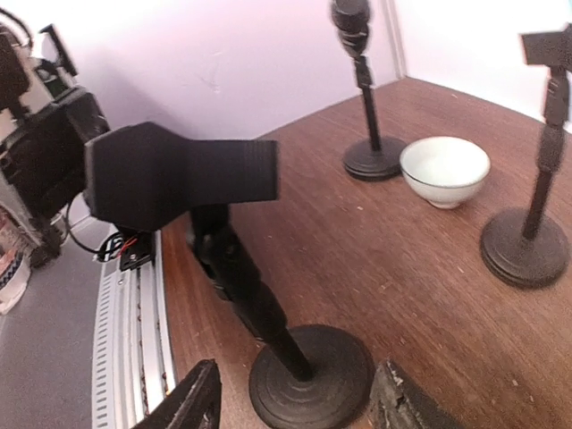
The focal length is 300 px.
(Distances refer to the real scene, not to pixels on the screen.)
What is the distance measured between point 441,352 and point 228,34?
692mm

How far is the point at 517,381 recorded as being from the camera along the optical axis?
17.4 cm

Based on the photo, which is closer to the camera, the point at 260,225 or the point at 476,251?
the point at 476,251

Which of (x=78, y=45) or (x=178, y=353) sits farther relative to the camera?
(x=78, y=45)

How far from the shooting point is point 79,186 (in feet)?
0.629

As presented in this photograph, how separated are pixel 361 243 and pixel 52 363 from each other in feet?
1.586

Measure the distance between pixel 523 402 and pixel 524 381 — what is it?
0.019 metres

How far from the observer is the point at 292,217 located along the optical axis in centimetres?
42.3

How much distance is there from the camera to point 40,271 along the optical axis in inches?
21.08

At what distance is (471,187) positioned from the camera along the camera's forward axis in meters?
0.286

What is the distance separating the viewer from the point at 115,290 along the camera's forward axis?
1.337ft

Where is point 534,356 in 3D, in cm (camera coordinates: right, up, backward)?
(21.0, -12.4, -18.2)

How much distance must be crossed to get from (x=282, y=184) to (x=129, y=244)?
0.936 ft

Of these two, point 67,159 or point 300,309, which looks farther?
point 300,309

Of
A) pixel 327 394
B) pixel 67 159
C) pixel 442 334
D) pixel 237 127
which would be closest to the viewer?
pixel 67 159

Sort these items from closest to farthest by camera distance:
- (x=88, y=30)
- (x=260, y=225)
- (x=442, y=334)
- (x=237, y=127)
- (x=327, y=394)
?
(x=327, y=394)
(x=442, y=334)
(x=260, y=225)
(x=88, y=30)
(x=237, y=127)

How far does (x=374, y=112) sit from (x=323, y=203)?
0.495 ft

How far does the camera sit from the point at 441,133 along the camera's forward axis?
477 millimetres

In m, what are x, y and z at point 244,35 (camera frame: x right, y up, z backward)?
(-0.105, 0.402, -0.603)

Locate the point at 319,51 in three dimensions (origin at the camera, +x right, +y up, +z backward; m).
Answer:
(0.072, 0.400, -0.680)

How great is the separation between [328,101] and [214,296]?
0.594 meters

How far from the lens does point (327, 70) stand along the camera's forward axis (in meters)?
0.713

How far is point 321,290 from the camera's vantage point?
0.314 metres
